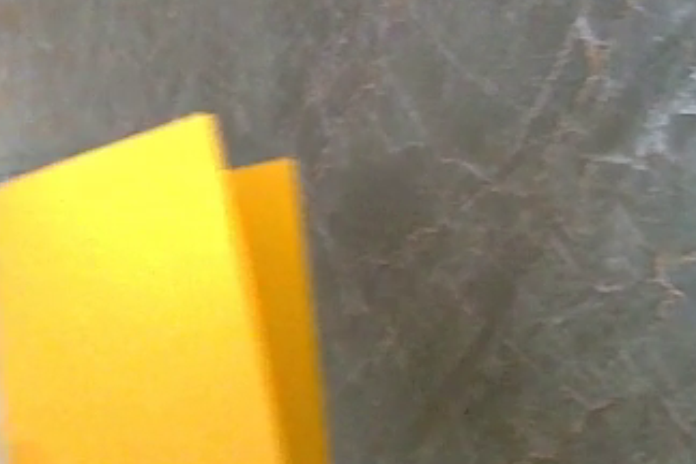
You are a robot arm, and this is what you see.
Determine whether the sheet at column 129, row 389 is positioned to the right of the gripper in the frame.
no
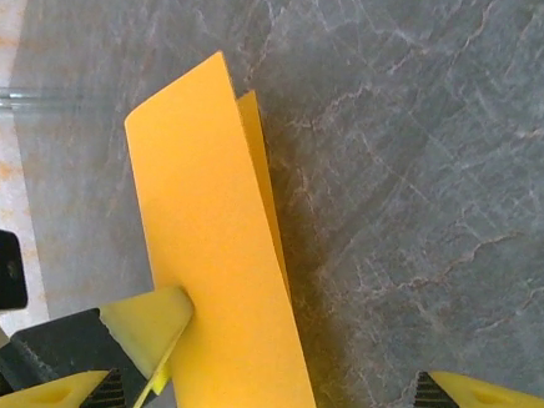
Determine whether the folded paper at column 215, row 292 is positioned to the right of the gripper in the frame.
no
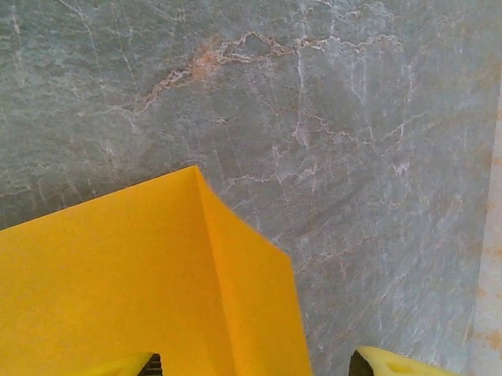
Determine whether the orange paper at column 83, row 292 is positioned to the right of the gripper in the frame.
no
